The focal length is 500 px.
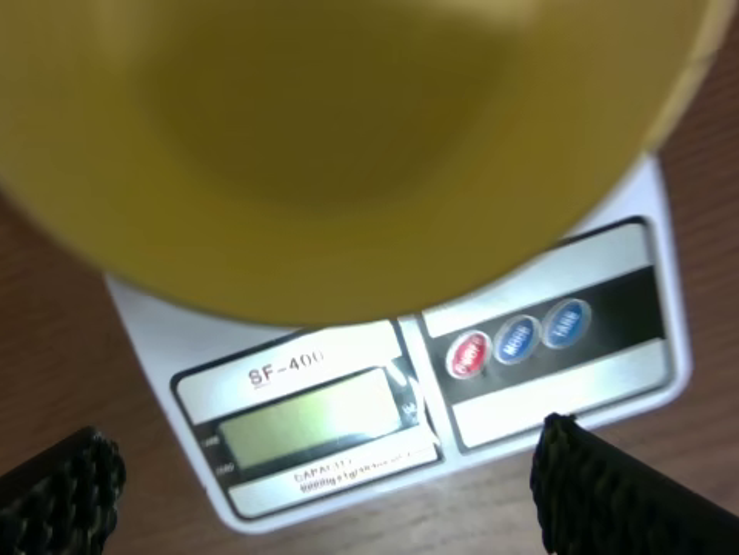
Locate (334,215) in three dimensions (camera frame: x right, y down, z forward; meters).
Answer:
(-0.008, -0.014, 0.110)

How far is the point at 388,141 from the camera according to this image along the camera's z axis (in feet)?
0.373

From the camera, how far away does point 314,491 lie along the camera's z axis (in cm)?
15.4

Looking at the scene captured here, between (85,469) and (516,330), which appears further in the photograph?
(516,330)

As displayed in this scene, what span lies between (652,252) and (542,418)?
0.187 feet

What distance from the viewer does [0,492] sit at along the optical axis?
2.47 inches

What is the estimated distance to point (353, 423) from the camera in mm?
149

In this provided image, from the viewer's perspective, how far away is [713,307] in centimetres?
17.0

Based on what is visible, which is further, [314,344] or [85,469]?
[314,344]

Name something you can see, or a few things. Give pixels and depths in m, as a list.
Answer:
- bowl (310, 139): 0.112 m

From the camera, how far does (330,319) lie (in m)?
0.075

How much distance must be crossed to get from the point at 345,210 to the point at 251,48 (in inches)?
1.66

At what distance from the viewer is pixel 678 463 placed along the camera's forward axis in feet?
0.584

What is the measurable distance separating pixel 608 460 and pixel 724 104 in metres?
0.133

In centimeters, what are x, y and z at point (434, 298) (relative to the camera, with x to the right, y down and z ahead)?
(1.0, 0.3, 7.6)

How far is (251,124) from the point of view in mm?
111

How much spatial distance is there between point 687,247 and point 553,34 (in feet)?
0.319

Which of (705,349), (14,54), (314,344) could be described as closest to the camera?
(14,54)
